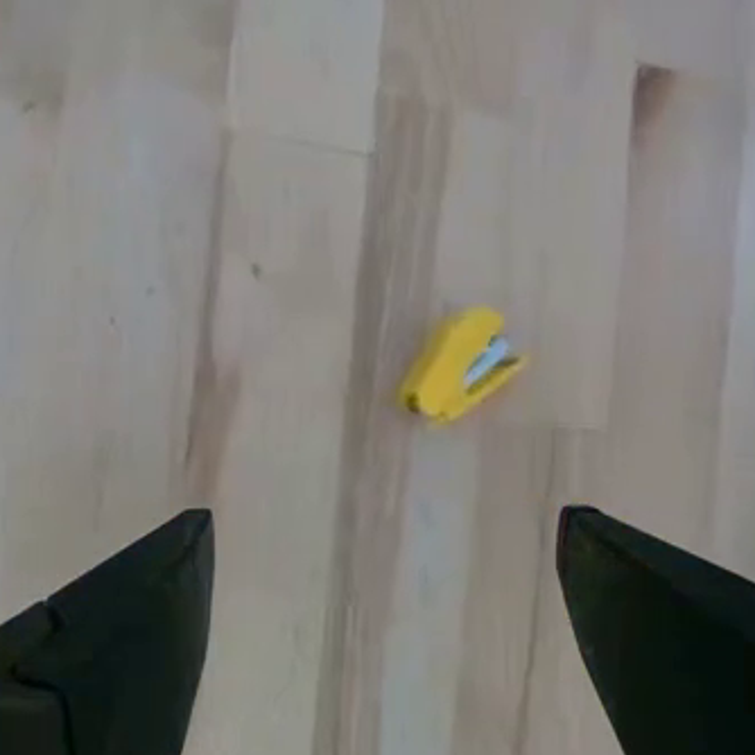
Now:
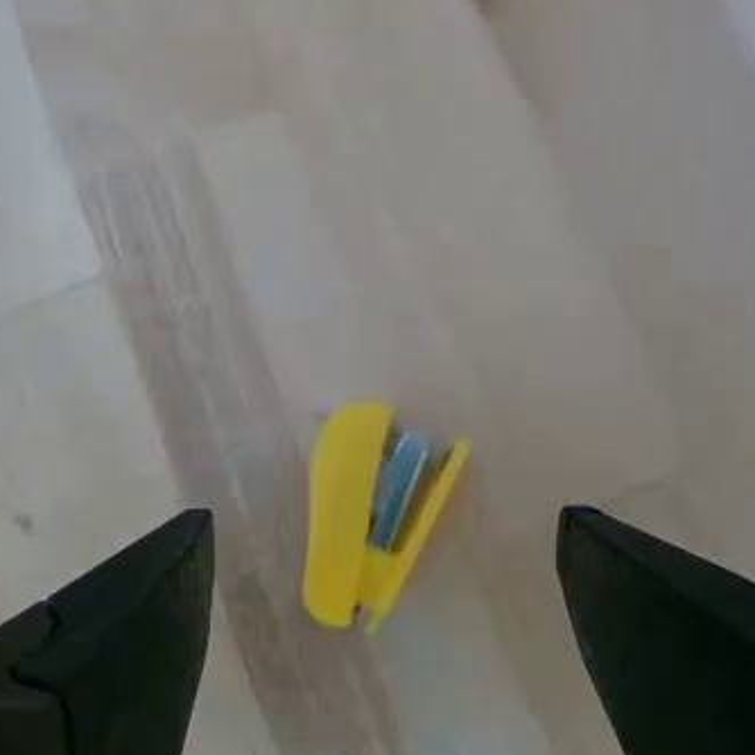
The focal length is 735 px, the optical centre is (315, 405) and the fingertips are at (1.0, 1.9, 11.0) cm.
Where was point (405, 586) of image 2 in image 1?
[464, 414]
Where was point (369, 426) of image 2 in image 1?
[488, 324]
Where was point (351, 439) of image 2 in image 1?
[478, 324]
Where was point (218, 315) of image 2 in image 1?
[421, 217]
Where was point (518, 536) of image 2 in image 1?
[523, 424]
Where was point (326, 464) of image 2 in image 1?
[460, 330]
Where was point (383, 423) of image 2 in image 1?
[495, 327]
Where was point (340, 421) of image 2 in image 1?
[477, 312]
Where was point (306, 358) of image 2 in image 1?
[456, 269]
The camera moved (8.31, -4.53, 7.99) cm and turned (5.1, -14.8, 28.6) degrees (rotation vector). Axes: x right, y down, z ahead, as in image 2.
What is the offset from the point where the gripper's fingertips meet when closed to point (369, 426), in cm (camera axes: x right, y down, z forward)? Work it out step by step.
Same point in image 1: (488, 324)
Lens distortion: small
With the camera's turn undone = (488, 324) rotated by (-5.1, 14.8, -28.6) degrees = (644, 255)
Disparity in x = 644 − 369 = 275 px
Pixels from centre = 644 − 315 = 329 px
Depth = (focal length × move right − pixels from centre × move ahead) / disparity = (735 × 8.31 − 329 × 7.99) / 275 = (6107.85 − 2628.71) / 275 = 3479.14 / 275 = 12.7 cm
Right of the camera = (x − centre x) × depth / focal length = (369 − 315) × 12.7 / 735 = 0.9 cm
Down from the camera = (y − centre y) × depth / focal length = (426 − 405) × 12.7 / 735 = 0.4 cm
Offset = (right, down, depth) − fingertips = (0.9, 0.4, 12.7) − (1.0, 1.9, 11.0) = (-0.1, -1.5, 1.7) cm
Would the fingertips close on that exact spot? no
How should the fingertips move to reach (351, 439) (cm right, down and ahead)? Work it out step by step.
Same point in image 1: (478, 324)
Lens distortion: small
With the camera's turn undone = (478, 324) rotated by (-5.1, 14.8, -28.6) degrees = (633, 261)
Disparity in x = 633 − 351 = 282 px
Pixels from centre = 633 − 315 = 318 px
Depth = (focal length × move right − pixels from centre × move ahead) / disparity = (735 × 8.31 − 318 × 7.99) / 282 = (6107.85 − 2540.82) / 282 = 3567.03 / 282 = 12.6 cm
Right of the camera = (x − centre x) × depth / focal length = (351 − 315) × 12.6 / 735 = 0.6 cm
Down from the camera = (y − centre y) × depth / focal length = (439 − 405) × 12.6 / 735 = 0.6 cm
Offset = (right, down, depth) − fingertips = (0.6, 0.6, 12.6) − (1.0, 1.9, 11.0) = (-0.4, -1.3, 1.6) cm
Would the fingertips close on that exact spot? no
